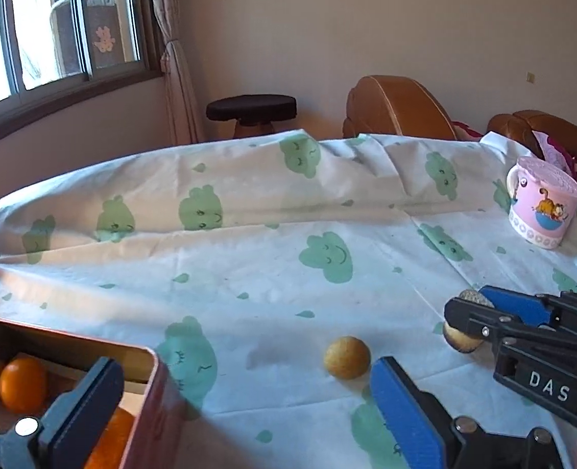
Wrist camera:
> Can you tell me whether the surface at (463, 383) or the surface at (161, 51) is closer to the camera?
The surface at (463, 383) is closer.
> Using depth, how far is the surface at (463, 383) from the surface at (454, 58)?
~8.5 feet
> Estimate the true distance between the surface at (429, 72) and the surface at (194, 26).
Approximately 5.9 feet.
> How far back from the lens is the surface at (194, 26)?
I'd say 6.4 feet.
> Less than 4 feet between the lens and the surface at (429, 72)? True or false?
False.
